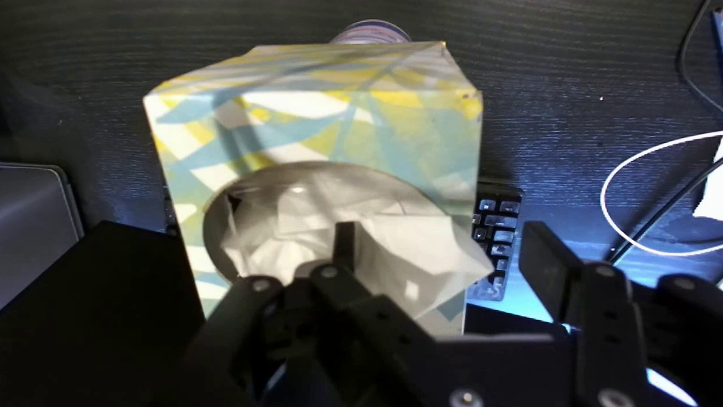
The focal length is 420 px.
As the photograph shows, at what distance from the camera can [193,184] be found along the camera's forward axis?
0.509ft

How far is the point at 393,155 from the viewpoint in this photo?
144 mm

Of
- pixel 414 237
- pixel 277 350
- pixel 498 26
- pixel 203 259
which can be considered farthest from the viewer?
pixel 498 26

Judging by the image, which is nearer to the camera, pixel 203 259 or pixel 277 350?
pixel 277 350

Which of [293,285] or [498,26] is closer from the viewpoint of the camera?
[293,285]

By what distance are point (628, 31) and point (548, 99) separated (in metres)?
0.095

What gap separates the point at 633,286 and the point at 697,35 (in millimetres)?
434

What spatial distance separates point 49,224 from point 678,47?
75.9cm

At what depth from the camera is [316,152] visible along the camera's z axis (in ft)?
0.479

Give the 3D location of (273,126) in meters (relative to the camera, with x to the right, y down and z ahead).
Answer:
(-0.030, -0.026, 0.142)

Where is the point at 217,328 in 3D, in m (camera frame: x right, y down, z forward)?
(-0.033, 0.029, 0.098)

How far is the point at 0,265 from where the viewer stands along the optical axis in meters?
0.585

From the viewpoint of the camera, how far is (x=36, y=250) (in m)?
0.571

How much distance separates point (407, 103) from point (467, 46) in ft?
1.132

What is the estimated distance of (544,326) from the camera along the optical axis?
1.529 ft

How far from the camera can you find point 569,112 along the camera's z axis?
0.463 m

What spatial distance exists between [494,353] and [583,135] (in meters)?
0.454

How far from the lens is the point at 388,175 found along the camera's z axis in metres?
0.151

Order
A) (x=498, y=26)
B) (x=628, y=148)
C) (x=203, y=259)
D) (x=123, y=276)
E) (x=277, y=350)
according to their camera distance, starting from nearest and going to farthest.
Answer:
(x=277, y=350)
(x=203, y=259)
(x=123, y=276)
(x=498, y=26)
(x=628, y=148)

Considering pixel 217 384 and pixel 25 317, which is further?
pixel 25 317

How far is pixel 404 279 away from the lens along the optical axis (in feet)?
0.487

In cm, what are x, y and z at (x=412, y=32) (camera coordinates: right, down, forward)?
(5.3, -17.7, 43.6)

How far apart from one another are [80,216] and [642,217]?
0.715 meters
